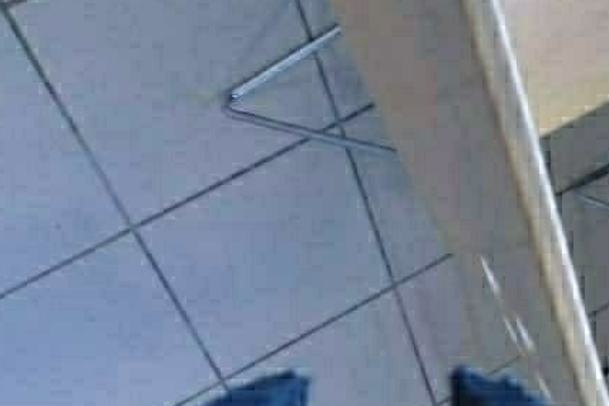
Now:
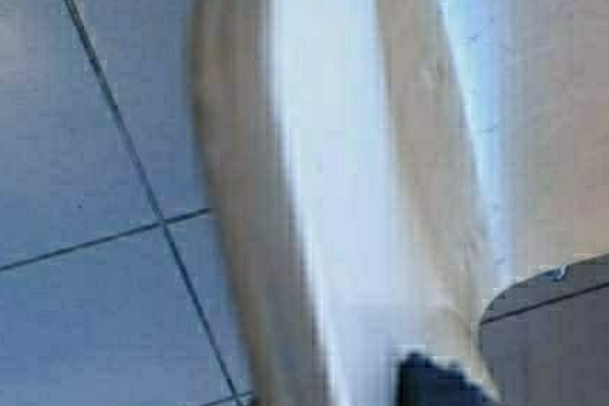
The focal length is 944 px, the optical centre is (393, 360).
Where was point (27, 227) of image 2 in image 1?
[14, 253]
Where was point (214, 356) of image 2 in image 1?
[196, 345]
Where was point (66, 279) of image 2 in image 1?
[55, 297]
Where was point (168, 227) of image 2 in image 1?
[138, 231]
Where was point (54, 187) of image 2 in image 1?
[33, 211]
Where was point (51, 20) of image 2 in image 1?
[10, 59]
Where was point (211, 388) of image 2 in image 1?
[200, 376]
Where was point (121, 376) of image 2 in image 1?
[117, 381]
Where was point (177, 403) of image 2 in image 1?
[170, 397]
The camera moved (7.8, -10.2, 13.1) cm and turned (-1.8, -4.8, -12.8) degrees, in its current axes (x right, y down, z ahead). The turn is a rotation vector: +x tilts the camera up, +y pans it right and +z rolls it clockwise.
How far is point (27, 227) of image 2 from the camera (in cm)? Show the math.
Same point in image 1: (14, 253)
Lens distortion: small
With the camera's turn undone = (14, 253) rotated by (1.8, 4.8, 12.8) degrees = (136, 156)
Shift in x = 136 − 27 = 109 px
Pixels from centre = 136 − 393 = -257 px
Depth = (focal length × move right − pixels from centre × move ahead) / shift = (944 × 7.8 − (-257) × 13.1) / 109 = (7363.2 − (-3366.7)) / 109 = 10729.9 / 109 = 98.4 cm
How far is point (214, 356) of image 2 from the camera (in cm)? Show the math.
Same point in image 1: (196, 345)
Lens distortion: small
With the camera's turn undone = (196, 345) rotated by (1.8, 4.8, 12.8) degrees = (288, 282)
Shift in x = 288 − 214 = 74 px
Pixels from centre = 288 − 393 = -105 px
Depth = (focal length × move right − pixels from centre × move ahead) / shift = (944 × 7.8 − (-105) × 13.1) / 74 = (7363.2 − (-1375.5)) / 74 = 8738.7 / 74 = 118.1 cm
